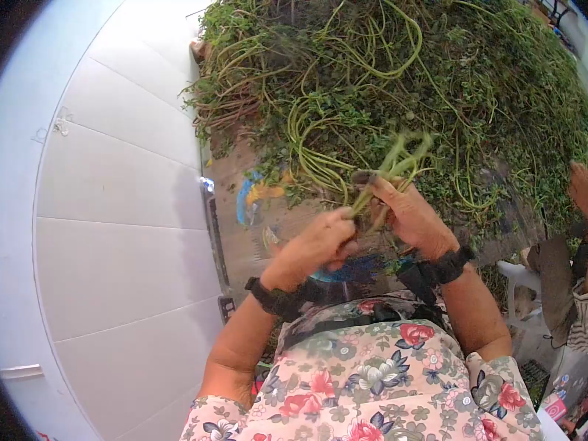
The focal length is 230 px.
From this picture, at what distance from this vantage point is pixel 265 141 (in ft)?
1.444

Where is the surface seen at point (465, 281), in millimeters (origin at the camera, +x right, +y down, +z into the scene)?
(215, 76, 217)

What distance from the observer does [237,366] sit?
0.855 feet

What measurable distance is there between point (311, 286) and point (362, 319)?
0.125m

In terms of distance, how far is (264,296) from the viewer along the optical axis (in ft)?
0.899

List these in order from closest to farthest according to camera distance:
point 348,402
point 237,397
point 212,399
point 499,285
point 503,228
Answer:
point 348,402, point 212,399, point 237,397, point 503,228, point 499,285

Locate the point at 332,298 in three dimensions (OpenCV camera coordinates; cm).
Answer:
(6.6, 13.8, 37.9)

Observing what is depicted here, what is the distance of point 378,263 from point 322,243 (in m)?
0.155

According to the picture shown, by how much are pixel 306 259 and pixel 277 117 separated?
314 millimetres

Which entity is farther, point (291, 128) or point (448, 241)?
point (291, 128)

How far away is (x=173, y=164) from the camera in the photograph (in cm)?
111.9

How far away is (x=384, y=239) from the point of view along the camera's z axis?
1.175ft

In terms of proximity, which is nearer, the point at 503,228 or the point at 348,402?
the point at 348,402

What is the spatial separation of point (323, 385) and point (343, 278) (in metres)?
0.213

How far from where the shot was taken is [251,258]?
431mm

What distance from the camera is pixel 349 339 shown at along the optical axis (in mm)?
244

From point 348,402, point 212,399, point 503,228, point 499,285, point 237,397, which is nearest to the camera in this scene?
point 348,402

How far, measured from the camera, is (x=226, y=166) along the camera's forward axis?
0.469 metres

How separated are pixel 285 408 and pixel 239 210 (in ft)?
1.194

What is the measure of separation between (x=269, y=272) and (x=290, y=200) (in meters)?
0.175

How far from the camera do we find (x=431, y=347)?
0.596 ft

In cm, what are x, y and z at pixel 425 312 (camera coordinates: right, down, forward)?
(20.7, 14.7, 29.2)
